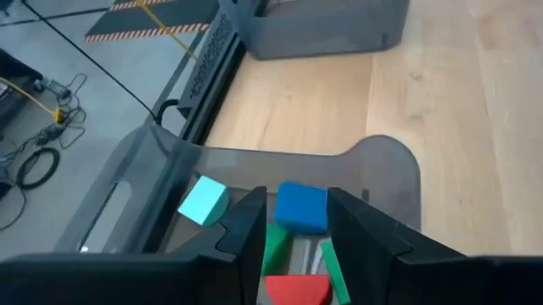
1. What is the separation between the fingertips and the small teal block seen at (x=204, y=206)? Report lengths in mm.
Approximately 130 millimeters
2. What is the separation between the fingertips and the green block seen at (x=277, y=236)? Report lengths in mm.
Approximately 93 millimeters
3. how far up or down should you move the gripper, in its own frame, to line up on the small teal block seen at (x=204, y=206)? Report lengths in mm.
58 millimeters down
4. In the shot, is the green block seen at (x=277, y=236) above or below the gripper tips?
Below
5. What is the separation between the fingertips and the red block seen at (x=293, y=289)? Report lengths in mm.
Approximately 79 millimeters
